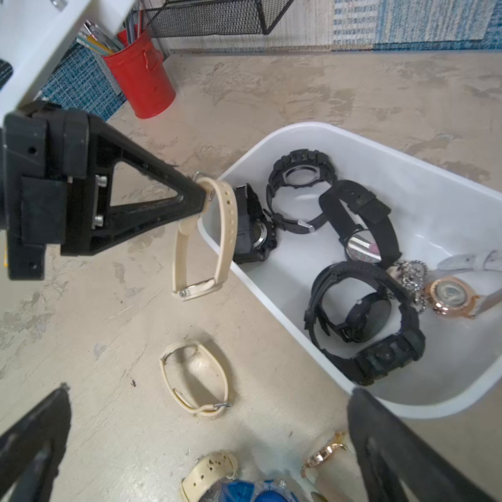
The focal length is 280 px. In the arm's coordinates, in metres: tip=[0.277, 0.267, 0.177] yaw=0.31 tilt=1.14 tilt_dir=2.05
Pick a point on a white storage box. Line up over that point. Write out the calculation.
White storage box: at (450, 216)
Where the gripper would land: (284, 448)
Error right in the image ~ 0.159 m
Error up in the image ~ 0.142 m
Image right, in the arm's axes = (cos(yaw), sin(yaw)) = (cos(0.31), sin(0.31)) = (0.952, 0.305)
Image up, in the arm's axes = (-sin(yaw), cos(yaw)) = (-0.305, 0.952)
Move = error right * image right + error up * image up = 0.159 * (0.952, 0.305) + 0.142 * (-0.305, 0.952) = (0.108, 0.184) m
New position = tip + move = (0.277, 0.267) + (0.108, 0.184) = (0.385, 0.451) m
Length of the move = sqrt(0.108**2 + 0.184**2) = 0.213 m
Lined up before moving (within 0.02 m)? 0.213 >= 0.02, so no
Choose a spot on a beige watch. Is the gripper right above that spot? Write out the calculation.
Beige watch: at (216, 187)
Where the gripper would land: (284, 448)
Error right in the image ~ -0.008 m
Error up in the image ~ 0.134 m
Image right, in the arm's axes = (cos(yaw), sin(yaw)) = (cos(0.31), sin(0.31)) = (0.952, 0.305)
Image up, in the arm's axes = (-sin(yaw), cos(yaw)) = (-0.305, 0.952)
Move = error right * image right + error up * image up = -0.008 * (0.952, 0.305) + 0.134 * (-0.305, 0.952) = (-0.048, 0.125) m
New position = tip + move = (0.277, 0.267) + (-0.048, 0.125) = (0.229, 0.392) m
Length of the move = sqrt((-0.048)**2 + 0.125**2) = 0.134 m
Lined up (within 0.02 m)? 0.134 >= 0.02, so no
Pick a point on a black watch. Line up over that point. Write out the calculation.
Black watch: at (388, 354)
Where the gripper would land: (284, 448)
Error right in the image ~ 0.080 m
Error up in the image ~ 0.043 m
Image right, in the arm's axes = (cos(yaw), sin(yaw)) = (cos(0.31), sin(0.31)) = (0.952, 0.305)
Image up, in the arm's axes = (-sin(yaw), cos(yaw)) = (-0.305, 0.952)
Move = error right * image right + error up * image up = 0.080 * (0.952, 0.305) + 0.043 * (-0.305, 0.952) = (0.063, 0.065) m
New position = tip + move = (0.277, 0.267) + (0.063, 0.065) = (0.340, 0.332) m
Length of the move = sqrt(0.063**2 + 0.065**2) = 0.091 m
Lined up before moving (within 0.02 m)? 0.091 >= 0.02, so no
